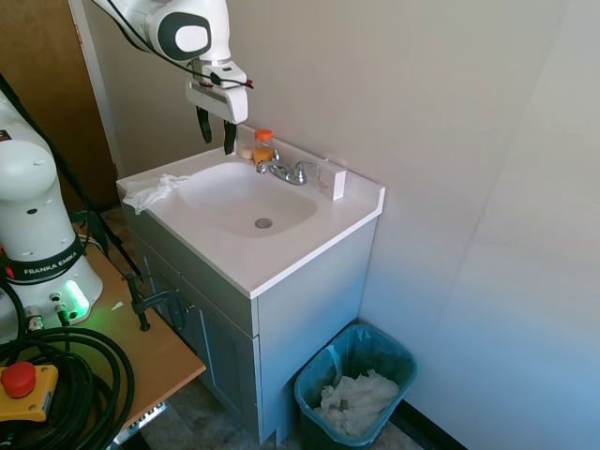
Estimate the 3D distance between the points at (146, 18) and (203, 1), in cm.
11.3
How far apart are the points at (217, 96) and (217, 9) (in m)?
0.17
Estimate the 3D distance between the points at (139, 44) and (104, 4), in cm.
8.6
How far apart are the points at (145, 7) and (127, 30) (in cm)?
6.2
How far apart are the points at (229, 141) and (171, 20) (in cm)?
28.5
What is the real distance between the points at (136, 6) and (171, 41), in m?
0.12
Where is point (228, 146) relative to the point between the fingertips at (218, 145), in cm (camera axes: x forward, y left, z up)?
-4.1, -3.2, -1.1
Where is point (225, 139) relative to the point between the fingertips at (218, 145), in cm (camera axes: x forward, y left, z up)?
-5.4, -2.8, 0.4
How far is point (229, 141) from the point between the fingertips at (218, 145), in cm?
6.2
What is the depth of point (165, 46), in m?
0.69
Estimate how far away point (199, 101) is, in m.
0.88
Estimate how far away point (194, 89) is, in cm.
87.6
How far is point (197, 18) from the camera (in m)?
0.69
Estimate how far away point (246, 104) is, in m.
0.82
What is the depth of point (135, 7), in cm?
71.4
